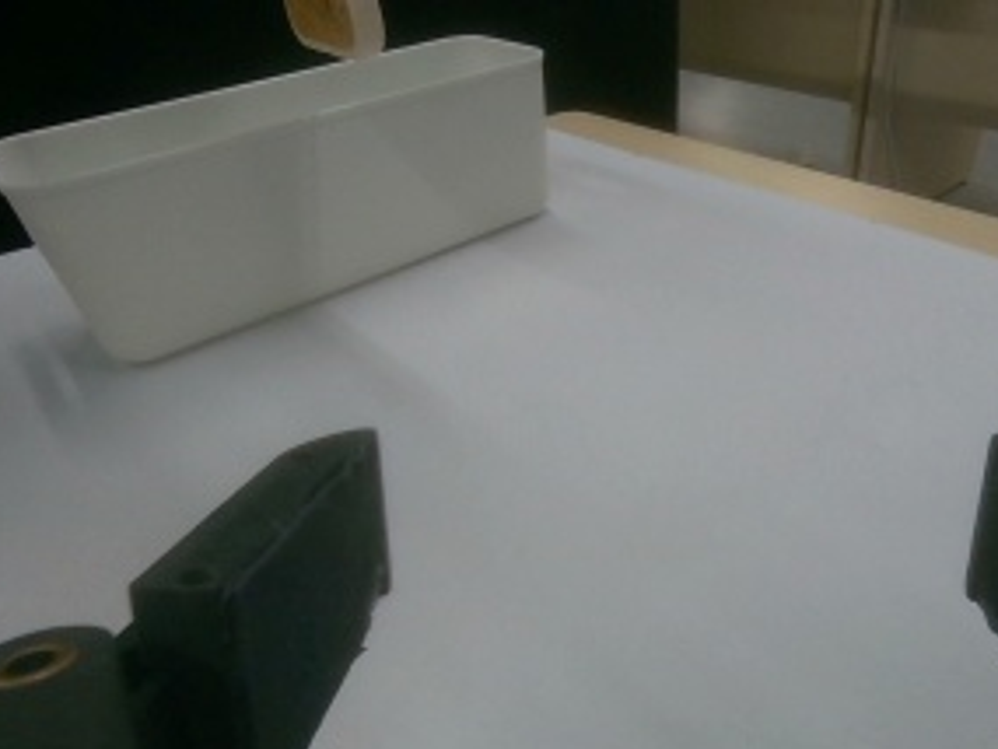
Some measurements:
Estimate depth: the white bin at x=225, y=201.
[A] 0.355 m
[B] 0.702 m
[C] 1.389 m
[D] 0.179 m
[A]
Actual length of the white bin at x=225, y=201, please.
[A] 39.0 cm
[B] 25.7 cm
[B]
